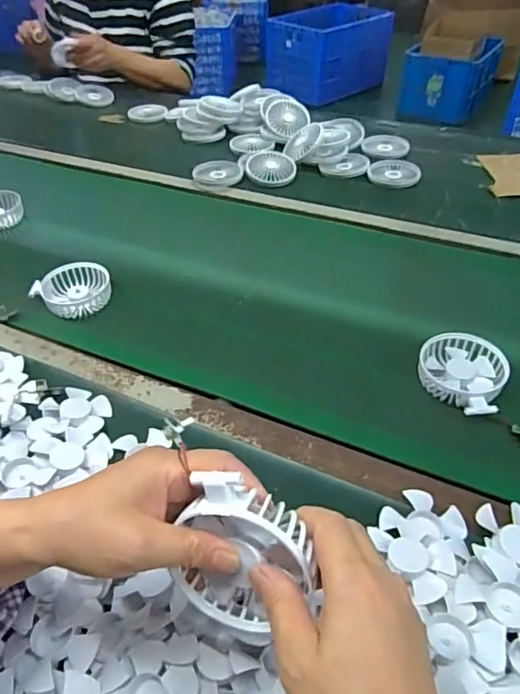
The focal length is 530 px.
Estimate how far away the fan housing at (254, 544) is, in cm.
30.9
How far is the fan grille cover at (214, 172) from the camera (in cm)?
92.2
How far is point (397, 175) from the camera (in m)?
0.902
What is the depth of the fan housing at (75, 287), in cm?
70.4
